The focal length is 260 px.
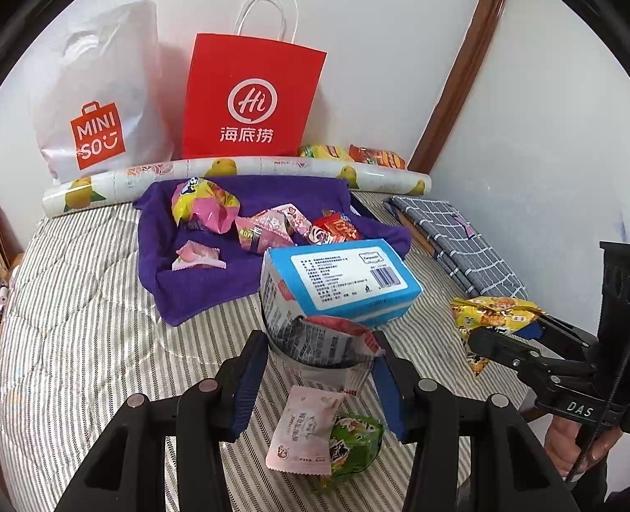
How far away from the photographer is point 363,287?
23.7 centimetres

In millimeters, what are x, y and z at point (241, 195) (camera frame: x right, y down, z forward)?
(-118, -99, 394)

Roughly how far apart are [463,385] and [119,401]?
36.5 cm

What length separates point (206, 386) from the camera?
72 mm

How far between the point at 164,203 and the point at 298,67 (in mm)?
307

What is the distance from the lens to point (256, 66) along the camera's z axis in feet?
1.04

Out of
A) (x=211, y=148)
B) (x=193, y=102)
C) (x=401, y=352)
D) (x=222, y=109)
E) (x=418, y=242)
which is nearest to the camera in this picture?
(x=401, y=352)

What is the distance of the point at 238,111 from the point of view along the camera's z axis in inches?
14.38

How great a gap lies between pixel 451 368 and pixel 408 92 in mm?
683

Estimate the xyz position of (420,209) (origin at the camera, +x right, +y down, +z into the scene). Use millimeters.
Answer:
(223, -102, 504)

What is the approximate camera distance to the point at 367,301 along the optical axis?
8.93 inches

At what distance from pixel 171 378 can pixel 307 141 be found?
57.2cm

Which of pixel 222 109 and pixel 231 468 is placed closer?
pixel 231 468

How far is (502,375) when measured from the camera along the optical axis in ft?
0.87

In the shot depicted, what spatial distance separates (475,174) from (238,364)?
0.78m

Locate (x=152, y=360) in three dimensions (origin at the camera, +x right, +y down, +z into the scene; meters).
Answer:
(-0.147, 0.091, 0.180)

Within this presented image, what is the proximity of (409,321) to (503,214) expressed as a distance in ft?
1.68

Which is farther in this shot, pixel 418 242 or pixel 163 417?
pixel 418 242

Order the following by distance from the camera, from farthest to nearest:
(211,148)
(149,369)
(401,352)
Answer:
1. (211,148)
2. (401,352)
3. (149,369)

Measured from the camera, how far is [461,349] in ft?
0.93

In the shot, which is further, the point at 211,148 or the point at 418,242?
the point at 418,242

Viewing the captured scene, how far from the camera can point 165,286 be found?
205 millimetres

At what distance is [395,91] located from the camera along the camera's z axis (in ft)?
1.84
